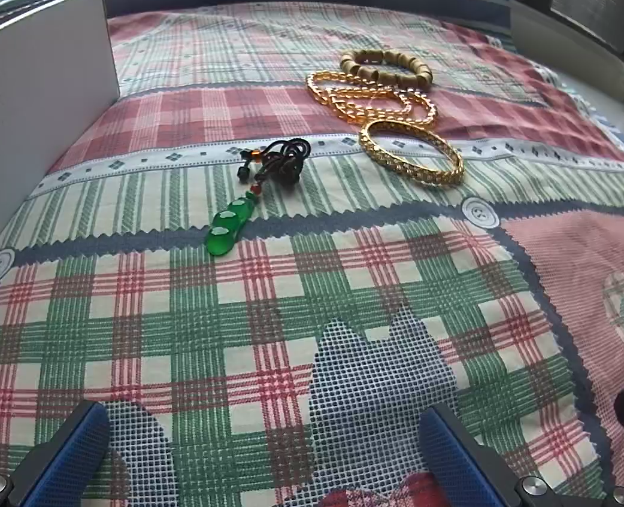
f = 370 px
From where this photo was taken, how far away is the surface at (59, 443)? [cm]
It's roughly 6.7 centimeters from the lens.
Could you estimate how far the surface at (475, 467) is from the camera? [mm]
Its depth is about 72 millimeters.
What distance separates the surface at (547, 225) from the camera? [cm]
The camera is 18.8 centimeters from the surface at (547, 225).
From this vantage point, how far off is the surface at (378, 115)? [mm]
About 239 millimeters from the camera.
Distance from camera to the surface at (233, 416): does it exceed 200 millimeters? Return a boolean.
False
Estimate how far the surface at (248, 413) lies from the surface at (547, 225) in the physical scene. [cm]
About 19.3 centimeters apart.
